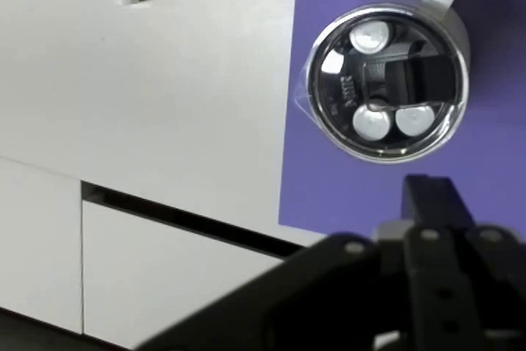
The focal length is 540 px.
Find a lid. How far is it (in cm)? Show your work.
Location: (385, 86)
Opposite edges: (307, 83), (467, 83)
Apparent size = 467 − 307 = 160 px
True size ≈ 8.3 cm
Depth = focal length × true size / apparent size = 540 × 8.3 / 160 = 28.0 cm
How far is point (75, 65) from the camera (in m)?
0.44
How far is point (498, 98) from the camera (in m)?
0.36
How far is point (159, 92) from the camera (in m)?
0.43
